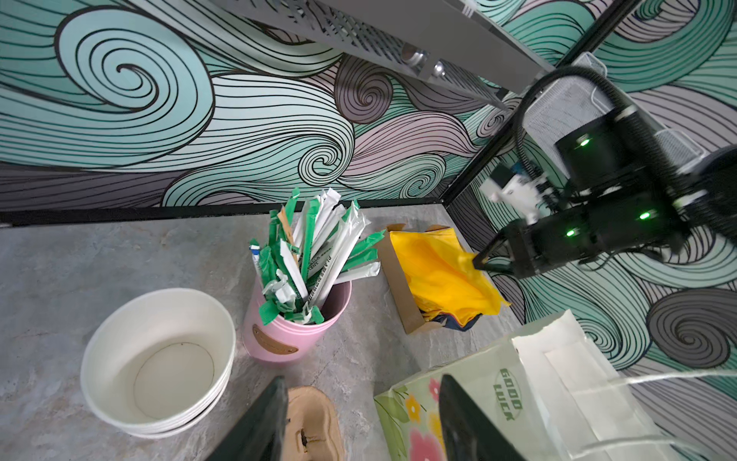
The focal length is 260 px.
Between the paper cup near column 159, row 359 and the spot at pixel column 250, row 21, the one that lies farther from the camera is the spot at pixel column 250, row 21.
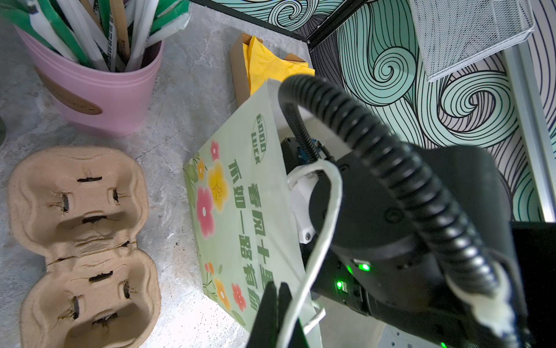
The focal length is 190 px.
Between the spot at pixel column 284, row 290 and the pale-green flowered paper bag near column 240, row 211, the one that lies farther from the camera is the pale-green flowered paper bag near column 240, row 211.
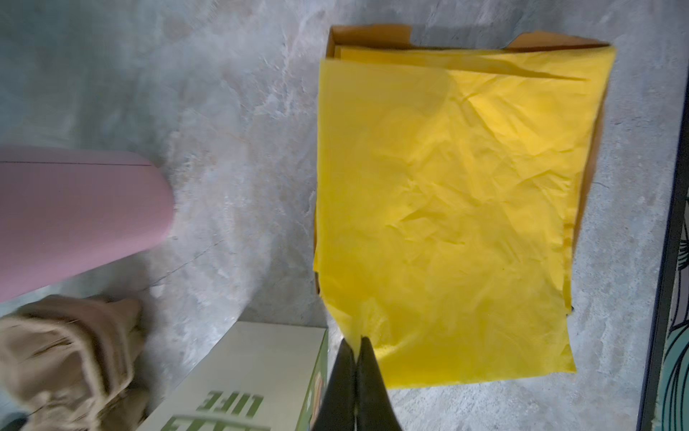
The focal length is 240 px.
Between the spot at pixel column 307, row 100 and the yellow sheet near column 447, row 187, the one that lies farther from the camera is the spot at pixel column 307, row 100.
